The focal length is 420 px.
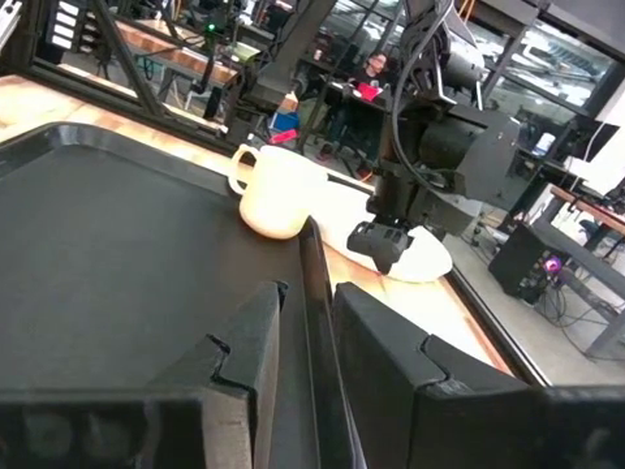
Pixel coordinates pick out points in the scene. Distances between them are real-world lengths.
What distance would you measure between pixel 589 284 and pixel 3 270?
3.968 meters

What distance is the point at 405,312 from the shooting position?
51.4 centimetres

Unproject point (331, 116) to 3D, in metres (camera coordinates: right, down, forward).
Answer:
(0.171, -1.138, 4.121)

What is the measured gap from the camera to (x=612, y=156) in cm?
412.5

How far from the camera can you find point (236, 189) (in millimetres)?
581

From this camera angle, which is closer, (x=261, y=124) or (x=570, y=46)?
(x=261, y=124)

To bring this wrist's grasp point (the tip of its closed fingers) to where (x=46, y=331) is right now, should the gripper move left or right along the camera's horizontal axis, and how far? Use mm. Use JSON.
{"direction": "left", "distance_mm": 175}

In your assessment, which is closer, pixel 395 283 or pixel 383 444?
pixel 383 444

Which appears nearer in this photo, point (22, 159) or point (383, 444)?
point (383, 444)

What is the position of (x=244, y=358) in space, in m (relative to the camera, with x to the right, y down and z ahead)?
(-0.011, 0.019, 0.065)

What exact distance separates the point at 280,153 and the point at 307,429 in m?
0.331

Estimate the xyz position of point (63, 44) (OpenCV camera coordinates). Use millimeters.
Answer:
(-427, -325, 684)

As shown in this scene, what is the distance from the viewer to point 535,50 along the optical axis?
449.6 centimetres

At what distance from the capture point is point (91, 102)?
2.202ft

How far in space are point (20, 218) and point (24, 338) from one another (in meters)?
0.145

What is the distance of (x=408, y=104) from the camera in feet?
1.403

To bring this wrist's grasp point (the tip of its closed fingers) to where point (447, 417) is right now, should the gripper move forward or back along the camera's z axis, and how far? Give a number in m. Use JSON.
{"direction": "back", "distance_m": 0.053}

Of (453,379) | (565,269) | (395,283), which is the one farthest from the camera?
(565,269)

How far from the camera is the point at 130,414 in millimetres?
32

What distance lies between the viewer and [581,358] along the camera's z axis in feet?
9.744

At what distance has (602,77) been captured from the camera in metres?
4.533

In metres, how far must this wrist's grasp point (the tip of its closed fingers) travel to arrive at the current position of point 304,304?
0.324

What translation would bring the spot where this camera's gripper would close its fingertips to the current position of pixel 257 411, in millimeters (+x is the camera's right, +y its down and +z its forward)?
(-8, 5, -54)

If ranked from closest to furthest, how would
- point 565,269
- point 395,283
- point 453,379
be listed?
point 453,379, point 395,283, point 565,269

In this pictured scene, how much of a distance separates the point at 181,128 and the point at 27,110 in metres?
0.232

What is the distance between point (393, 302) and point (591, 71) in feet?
16.876

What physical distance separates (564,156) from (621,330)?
157.2 cm
